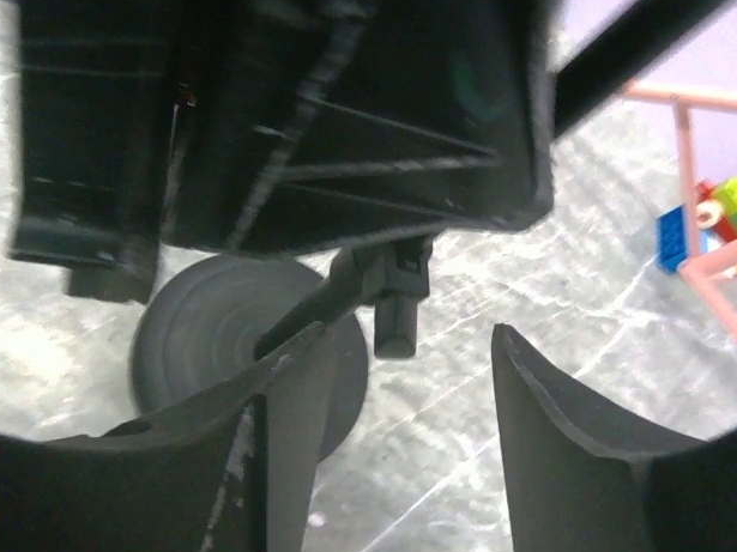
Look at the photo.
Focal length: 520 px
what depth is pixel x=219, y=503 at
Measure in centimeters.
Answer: 7.1 cm
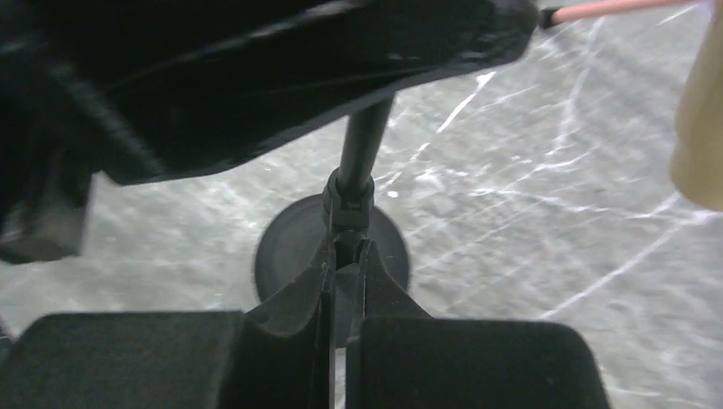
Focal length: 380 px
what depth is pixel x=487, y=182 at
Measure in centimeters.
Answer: 32.8 cm
